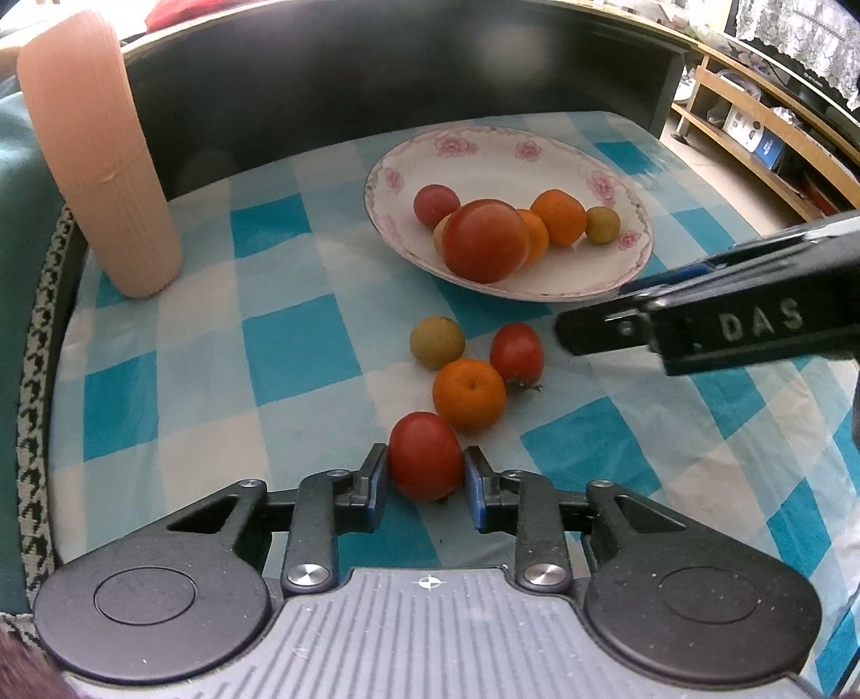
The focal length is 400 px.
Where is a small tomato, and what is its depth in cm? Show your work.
Pixel: (517, 352)
Endpoints: (489, 354), (544, 354)
Apparent span = 544 - 489 = 55 px
Actual span: about 2.6 cm
Depth = focal length * actual span / apparent span = 400 * 2.6 / 55 = 18.9 cm
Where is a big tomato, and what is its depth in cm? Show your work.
Pixel: (485, 241)
Endpoints: (445, 228), (526, 255)
Apparent span = sqrt((526 - 445)^2 + (255 - 228)^2) = 85 px
Actual span: about 4.0 cm
Depth = focal length * actual span / apparent span = 400 * 4.0 / 85 = 18.8 cm
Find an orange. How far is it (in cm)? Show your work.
Pixel: (469, 393)
Endpoints: (468, 433), (470, 358)
Apparent span = sqrt((470 - 468)^2 + (433 - 358)^2) = 75 px
Actual span: about 3.1 cm
Depth = focal length * actual span / apparent span = 400 * 3.1 / 75 = 16.5 cm
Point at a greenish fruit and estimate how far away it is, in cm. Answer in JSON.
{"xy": [437, 341], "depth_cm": 18.4}
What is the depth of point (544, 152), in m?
0.270
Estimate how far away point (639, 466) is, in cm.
17.1
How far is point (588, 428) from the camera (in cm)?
18.1
